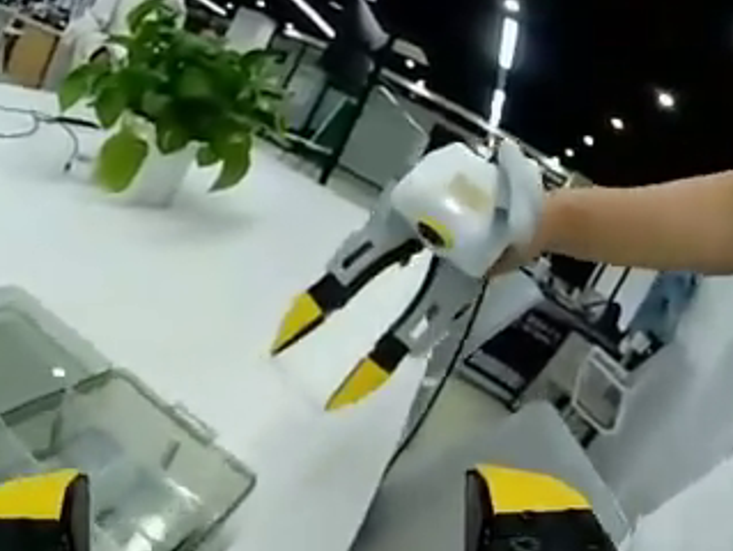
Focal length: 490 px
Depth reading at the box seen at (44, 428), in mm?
224 millimetres

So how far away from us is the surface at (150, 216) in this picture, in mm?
667 millimetres

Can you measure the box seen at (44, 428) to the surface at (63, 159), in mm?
625 millimetres

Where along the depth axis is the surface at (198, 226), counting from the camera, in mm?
742 millimetres

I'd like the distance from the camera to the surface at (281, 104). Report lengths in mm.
726 millimetres

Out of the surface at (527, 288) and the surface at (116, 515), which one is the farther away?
The surface at (527, 288)

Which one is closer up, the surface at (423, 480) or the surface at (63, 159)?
The surface at (423, 480)

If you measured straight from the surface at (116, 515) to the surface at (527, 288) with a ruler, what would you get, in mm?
1184 millimetres

